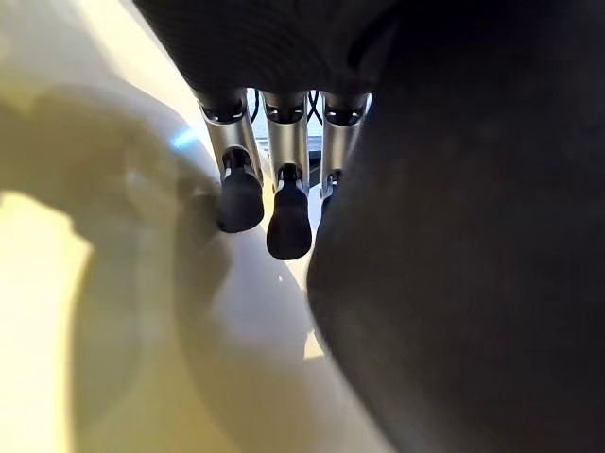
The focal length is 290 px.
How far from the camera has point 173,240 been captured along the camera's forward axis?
0.116 metres

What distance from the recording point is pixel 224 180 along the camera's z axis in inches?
4.85

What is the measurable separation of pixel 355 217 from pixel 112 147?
0.093 meters

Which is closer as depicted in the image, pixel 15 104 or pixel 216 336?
pixel 15 104

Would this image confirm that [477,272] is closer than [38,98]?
Yes

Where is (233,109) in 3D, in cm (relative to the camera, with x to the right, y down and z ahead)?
(-2.6, -4.7, 10.3)

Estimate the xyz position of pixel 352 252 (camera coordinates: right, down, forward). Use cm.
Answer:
(1.0, 0.2, 6.6)

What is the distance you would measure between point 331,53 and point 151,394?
10.4cm

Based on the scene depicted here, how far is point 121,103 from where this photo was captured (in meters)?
0.112

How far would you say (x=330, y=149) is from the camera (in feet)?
0.393

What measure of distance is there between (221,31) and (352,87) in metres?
0.031

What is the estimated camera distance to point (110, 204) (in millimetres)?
97

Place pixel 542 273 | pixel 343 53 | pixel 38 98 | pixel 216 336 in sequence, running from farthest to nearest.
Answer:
pixel 216 336, pixel 38 98, pixel 343 53, pixel 542 273

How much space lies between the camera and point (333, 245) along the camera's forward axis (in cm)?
7.2

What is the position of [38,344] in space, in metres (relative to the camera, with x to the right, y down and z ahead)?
(-0.065, 0.024, 0.070)

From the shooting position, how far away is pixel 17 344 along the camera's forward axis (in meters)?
0.067

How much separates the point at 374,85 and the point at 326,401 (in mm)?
177

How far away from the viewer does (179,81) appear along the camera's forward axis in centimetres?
15.0

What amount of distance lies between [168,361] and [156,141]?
0.285ft

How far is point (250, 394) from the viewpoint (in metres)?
0.126

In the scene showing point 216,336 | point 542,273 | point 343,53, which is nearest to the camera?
point 542,273

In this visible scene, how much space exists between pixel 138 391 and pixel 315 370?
11.5 centimetres
